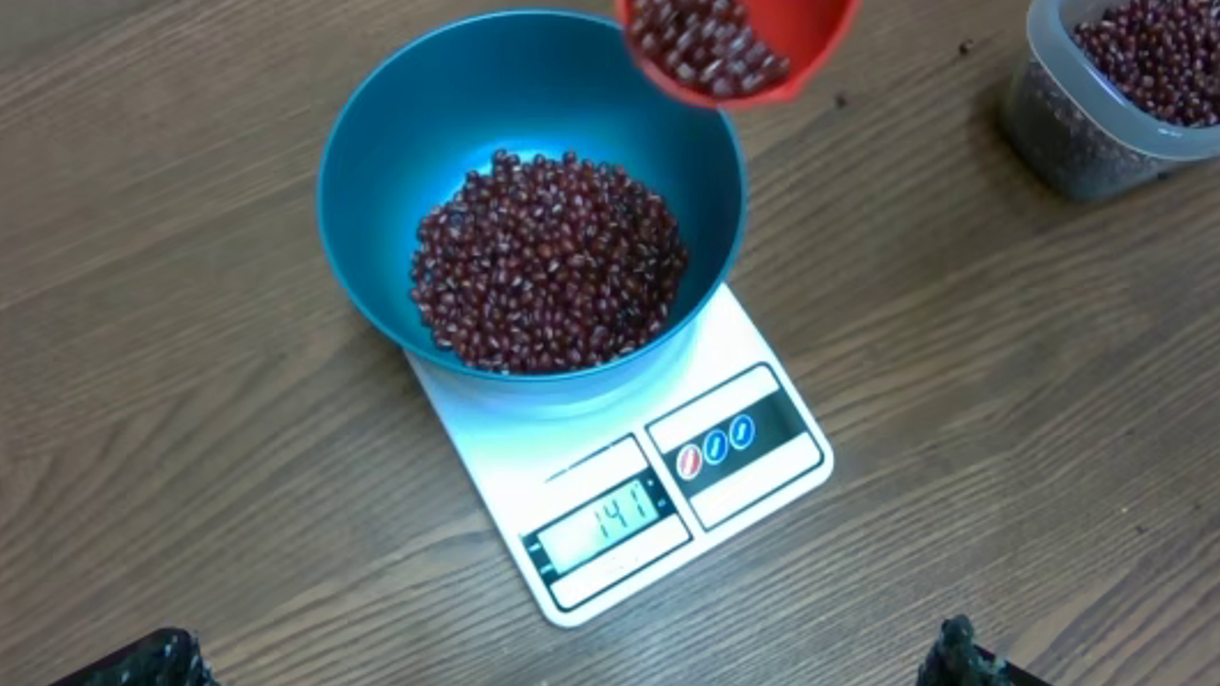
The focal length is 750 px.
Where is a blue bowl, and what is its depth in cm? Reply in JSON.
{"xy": [519, 81], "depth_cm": 34.1}
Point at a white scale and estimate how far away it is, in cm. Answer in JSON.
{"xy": [631, 468], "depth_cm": 34.1}
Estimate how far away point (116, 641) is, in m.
0.334
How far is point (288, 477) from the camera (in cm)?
35.8
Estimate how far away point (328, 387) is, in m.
0.373
